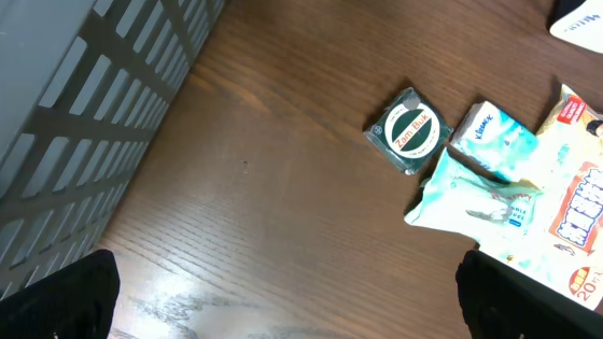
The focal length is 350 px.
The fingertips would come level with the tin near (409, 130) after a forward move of 0.244 m.
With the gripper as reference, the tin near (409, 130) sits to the right.
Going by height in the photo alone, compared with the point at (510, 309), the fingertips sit higher.
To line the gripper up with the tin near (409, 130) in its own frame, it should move 0.122 m to the right and 0.063 m down.
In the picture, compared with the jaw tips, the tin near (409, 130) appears higher.
